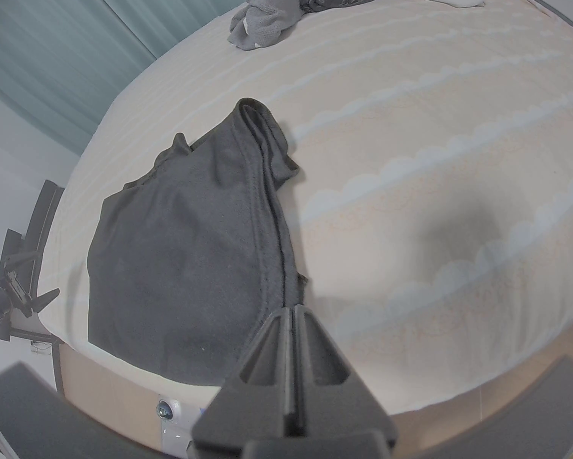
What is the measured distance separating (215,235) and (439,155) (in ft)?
0.551

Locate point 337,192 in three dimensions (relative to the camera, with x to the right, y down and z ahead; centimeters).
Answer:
(3.5, -2.5, 13.1)

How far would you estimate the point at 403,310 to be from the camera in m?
0.095

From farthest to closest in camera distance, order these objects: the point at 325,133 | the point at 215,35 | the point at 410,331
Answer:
the point at 215,35
the point at 325,133
the point at 410,331

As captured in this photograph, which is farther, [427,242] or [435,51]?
[435,51]

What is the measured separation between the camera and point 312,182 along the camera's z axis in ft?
0.460

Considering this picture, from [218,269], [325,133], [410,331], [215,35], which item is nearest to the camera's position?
[410,331]

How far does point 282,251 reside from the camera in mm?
118

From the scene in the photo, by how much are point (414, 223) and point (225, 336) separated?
13.4cm

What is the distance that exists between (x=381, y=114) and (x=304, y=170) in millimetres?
80

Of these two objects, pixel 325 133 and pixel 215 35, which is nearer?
pixel 325 133

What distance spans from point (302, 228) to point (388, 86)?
6.02 inches

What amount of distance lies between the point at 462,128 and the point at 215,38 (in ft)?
2.251

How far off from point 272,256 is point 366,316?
2.50 inches

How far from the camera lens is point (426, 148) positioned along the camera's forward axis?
11.4 centimetres

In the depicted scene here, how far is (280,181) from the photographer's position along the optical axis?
0.138 metres

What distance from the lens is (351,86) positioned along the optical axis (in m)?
0.156

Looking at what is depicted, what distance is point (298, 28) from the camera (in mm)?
244

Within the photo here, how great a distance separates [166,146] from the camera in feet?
0.820

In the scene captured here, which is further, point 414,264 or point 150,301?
point 150,301

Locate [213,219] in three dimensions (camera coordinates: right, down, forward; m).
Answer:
(-0.054, -0.007, 0.140)

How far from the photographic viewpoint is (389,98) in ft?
0.448

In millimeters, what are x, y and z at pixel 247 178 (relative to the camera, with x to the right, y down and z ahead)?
(-28, -36, 135)
